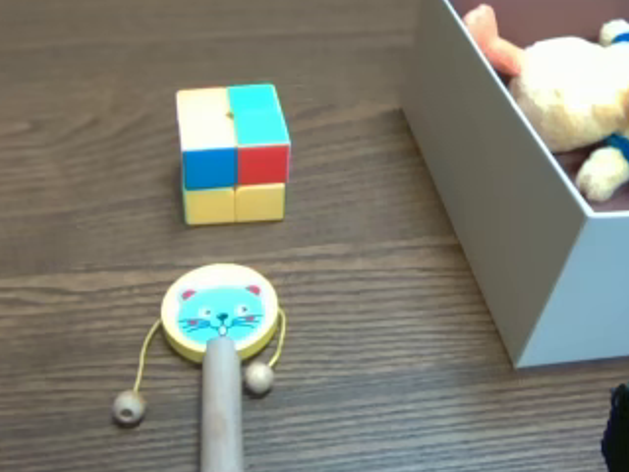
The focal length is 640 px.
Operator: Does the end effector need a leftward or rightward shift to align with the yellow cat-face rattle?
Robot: left
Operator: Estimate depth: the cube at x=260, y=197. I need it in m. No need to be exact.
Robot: approx. 0.31 metres
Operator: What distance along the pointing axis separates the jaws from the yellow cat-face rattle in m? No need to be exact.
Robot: approx. 0.14 metres
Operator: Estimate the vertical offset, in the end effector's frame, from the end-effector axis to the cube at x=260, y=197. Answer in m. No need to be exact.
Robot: down: 0.07 metres
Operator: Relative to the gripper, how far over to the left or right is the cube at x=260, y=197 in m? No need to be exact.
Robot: left: 0.02 metres
